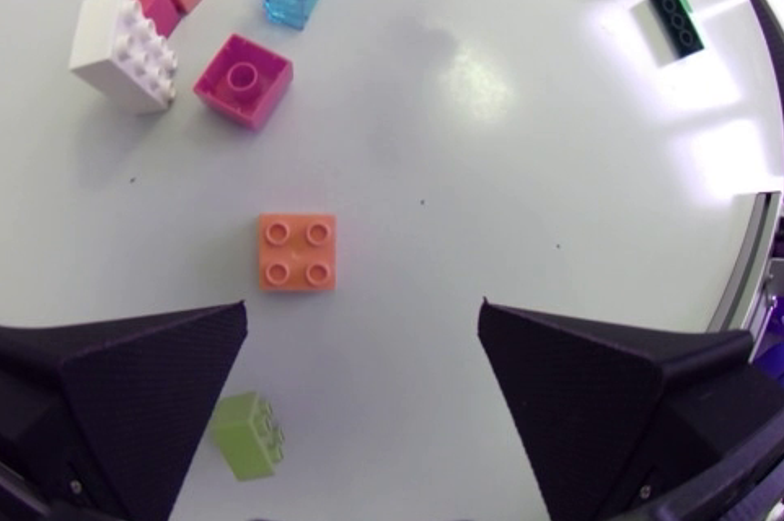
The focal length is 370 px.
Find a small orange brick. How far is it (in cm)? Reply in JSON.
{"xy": [297, 253], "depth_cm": 14.6}
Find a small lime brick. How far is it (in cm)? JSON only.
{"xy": [246, 437], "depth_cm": 12.8}
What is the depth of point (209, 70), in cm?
14.0
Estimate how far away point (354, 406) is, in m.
0.167
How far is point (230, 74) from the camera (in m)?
0.142
